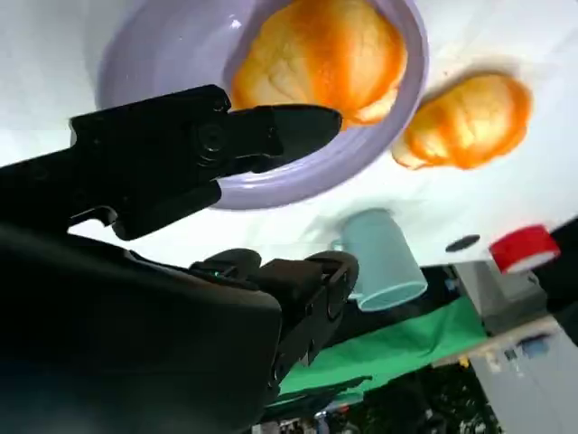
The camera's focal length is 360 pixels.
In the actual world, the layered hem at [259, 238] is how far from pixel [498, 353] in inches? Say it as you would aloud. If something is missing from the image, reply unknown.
unknown
Find a plate and give the pixel. If something is missing from the image, reply unknown.
[163, 54]
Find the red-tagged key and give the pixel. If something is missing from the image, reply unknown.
unknown
